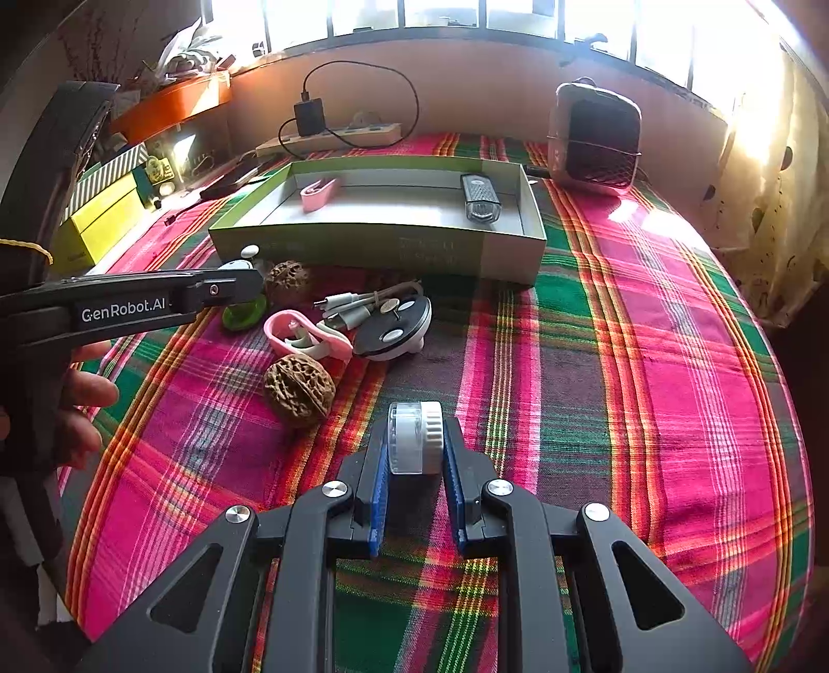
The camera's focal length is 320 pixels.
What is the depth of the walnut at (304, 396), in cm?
13.2
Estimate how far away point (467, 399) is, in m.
0.144
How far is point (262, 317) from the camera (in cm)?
18.6
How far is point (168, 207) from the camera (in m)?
0.386
